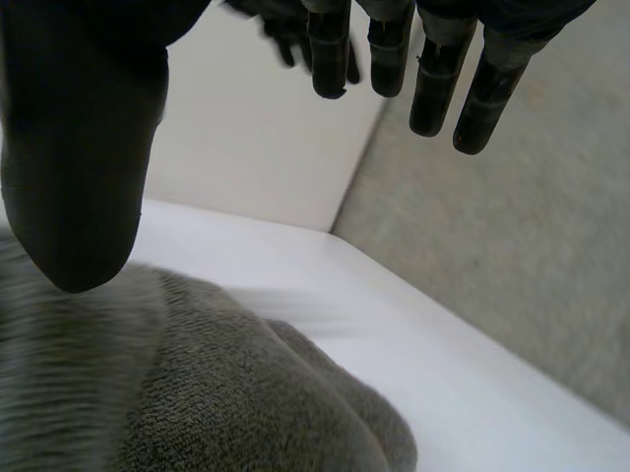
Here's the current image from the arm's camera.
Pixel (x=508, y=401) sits 48 cm from the camera.
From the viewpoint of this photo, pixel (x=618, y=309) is 52 cm away.
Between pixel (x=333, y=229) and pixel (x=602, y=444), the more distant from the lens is pixel (x=333, y=229).
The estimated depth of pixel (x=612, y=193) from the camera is 55 cm.
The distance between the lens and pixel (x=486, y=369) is 55 cm.
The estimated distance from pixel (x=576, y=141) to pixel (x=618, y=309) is 25 cm.
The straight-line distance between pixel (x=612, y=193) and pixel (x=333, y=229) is 56 cm.
